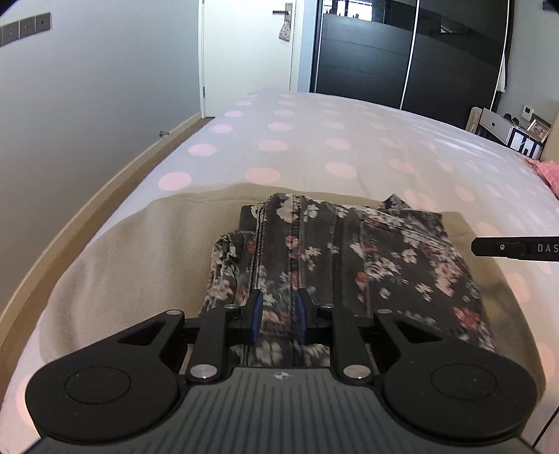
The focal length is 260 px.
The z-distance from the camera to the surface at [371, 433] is 3.9 centimeters.
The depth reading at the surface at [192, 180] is 45.8 centimeters.
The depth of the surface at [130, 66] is 106.2 centimeters.
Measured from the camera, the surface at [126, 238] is 22.5 centimeters away.
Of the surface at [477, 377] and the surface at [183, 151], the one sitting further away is the surface at [183, 151].
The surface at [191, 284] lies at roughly 19.7 centimeters from the camera.
